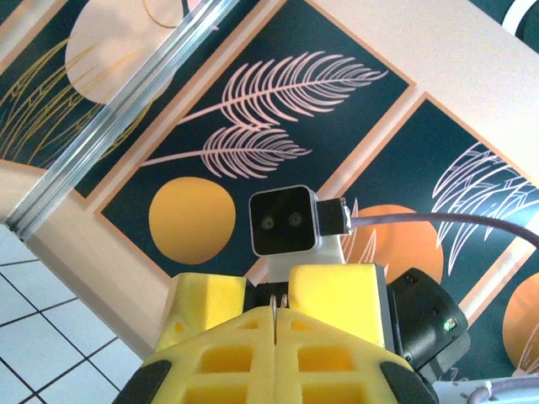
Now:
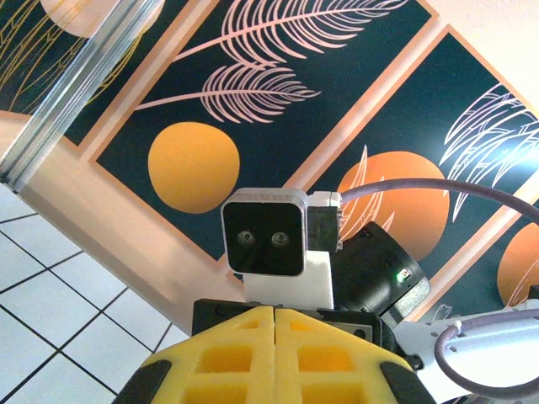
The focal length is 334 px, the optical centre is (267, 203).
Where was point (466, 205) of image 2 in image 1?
[461, 258]
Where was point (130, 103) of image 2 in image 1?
[136, 160]
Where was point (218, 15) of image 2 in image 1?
[219, 85]
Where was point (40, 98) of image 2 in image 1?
[56, 154]
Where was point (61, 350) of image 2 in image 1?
[38, 394]
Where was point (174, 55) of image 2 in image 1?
[179, 119]
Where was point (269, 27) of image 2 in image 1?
[264, 95]
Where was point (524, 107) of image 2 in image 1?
[505, 163]
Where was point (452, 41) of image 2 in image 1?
[431, 106]
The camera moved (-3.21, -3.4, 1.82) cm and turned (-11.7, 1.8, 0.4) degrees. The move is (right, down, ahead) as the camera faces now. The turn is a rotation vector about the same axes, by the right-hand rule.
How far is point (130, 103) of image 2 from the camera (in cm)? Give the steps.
In image 1: (136, 160)
Lens distortion: small
With the camera's turn undone = (136, 160) rotated by (11.7, -1.8, -0.4) degrees = (116, 88)
Parallax in y = 88 - 103 = -15 px
Pixels from centre = 88 - 203 = -115 px
Depth = (focal length * move down - pixels from centre * move ahead) / parallax = (334 * (-3.4) - (-115) * 1.82) / (-15) = (-1135.6 - (-209.3)) / (-15) = -926.3 / (-15) = 61.8 cm
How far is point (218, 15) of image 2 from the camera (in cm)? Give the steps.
In image 1: (219, 85)
Lens distortion: small
With the camera's turn undone = (219, 85) rotated by (11.7, -1.8, -0.4) degrees = (202, 1)
Parallax in x = 202 - 218 = -16 px
Pixels from centre = 202 - 267 = -65 px
Depth = (focal length * move right - pixels from centre * move ahead) / parallax = (334 * (-3.21) - (-65) * 1.82) / (-16) = (-1072.14 - (-118.3)) / (-16) = -953.84 / (-16) = 59.6 cm
